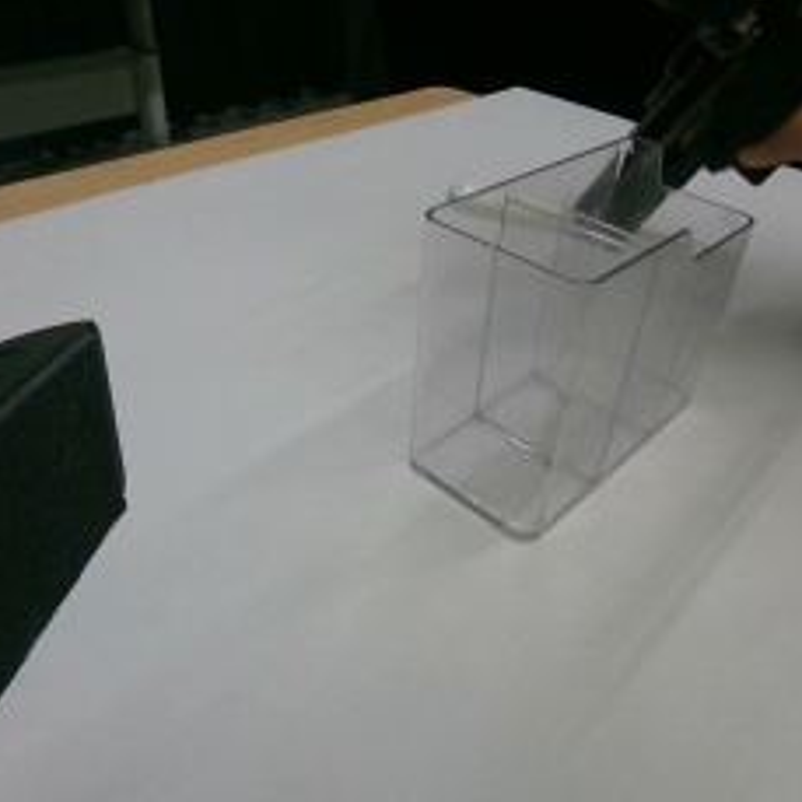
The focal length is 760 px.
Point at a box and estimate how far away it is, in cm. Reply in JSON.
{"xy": [572, 302], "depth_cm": 21.2}
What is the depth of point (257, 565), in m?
0.25
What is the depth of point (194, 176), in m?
0.52
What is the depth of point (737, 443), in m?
0.32
